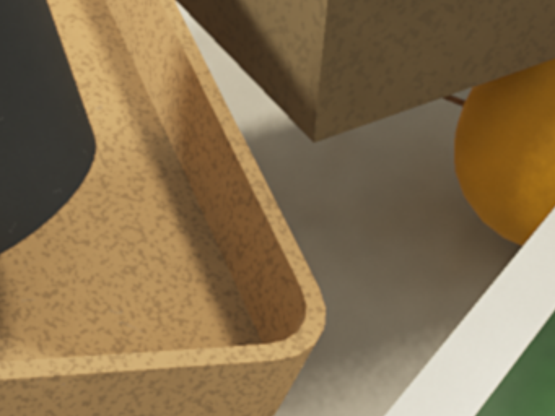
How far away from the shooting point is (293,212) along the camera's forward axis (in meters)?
0.57

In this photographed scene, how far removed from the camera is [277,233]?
404 mm

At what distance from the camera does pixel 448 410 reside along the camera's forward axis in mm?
265

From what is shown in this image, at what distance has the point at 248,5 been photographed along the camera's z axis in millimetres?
498
